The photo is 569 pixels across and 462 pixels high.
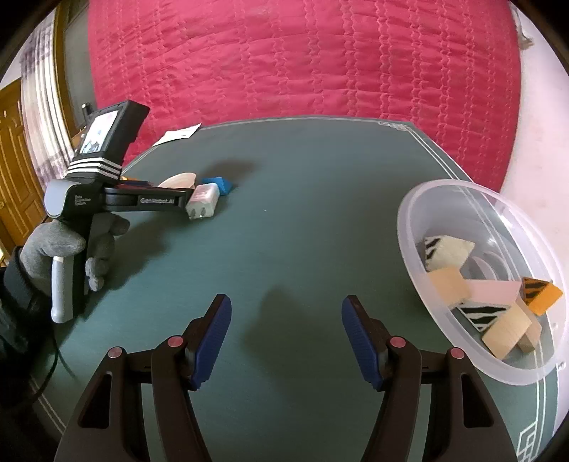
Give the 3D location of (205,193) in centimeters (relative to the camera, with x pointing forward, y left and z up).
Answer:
(23.5, 9.2, 5.5)

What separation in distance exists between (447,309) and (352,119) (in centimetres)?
54.4

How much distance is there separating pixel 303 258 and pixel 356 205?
0.305 feet

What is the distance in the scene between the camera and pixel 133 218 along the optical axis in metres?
0.261

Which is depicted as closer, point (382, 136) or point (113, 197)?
point (113, 197)

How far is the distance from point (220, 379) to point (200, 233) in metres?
0.148

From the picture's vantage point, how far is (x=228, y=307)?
0.111 metres

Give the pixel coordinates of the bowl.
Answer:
(420, 249)

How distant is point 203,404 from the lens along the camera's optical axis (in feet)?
0.331

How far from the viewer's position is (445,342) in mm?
110

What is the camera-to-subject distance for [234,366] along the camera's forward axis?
0.394ft

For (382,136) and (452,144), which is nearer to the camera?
(382,136)

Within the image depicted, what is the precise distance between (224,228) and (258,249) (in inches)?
1.98

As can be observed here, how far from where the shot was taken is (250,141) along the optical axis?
412mm

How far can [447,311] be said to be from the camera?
0.094m

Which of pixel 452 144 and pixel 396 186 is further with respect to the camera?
pixel 452 144

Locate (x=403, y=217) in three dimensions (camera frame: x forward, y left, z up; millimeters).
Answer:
(157, -95, 19)

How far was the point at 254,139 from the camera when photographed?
41.7 centimetres
